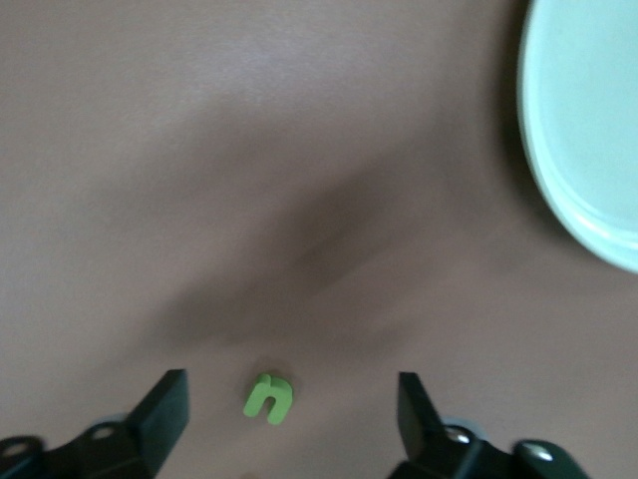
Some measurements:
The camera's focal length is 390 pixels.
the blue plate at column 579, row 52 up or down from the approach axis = up
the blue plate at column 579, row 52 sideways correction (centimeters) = right: 12.7
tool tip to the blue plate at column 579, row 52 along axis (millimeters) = 23
